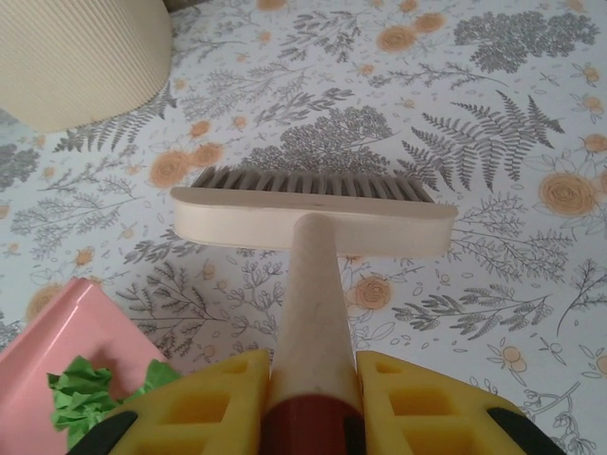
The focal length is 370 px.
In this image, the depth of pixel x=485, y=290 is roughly 10.8 in.
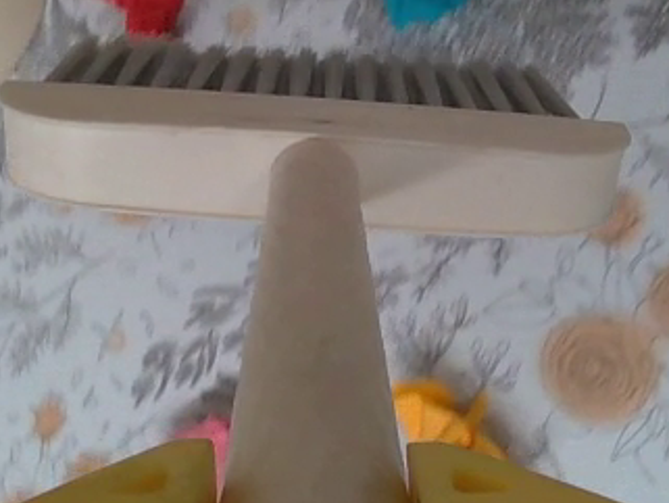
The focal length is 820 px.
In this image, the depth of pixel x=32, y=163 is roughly 7.4 in.
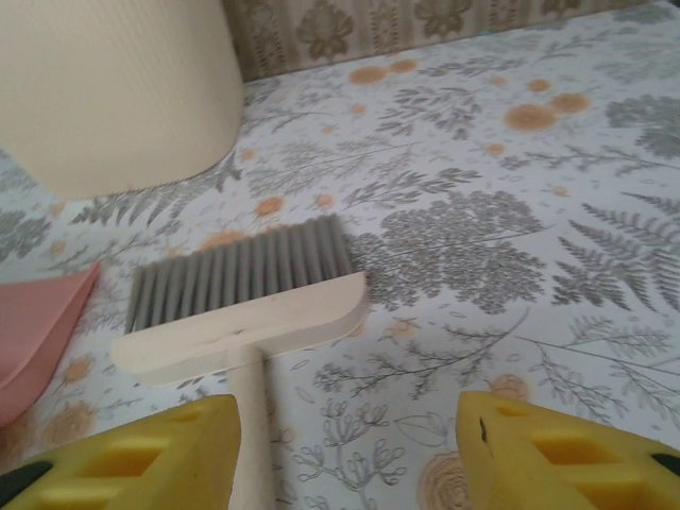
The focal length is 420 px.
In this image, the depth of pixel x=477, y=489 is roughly 3.4 in.
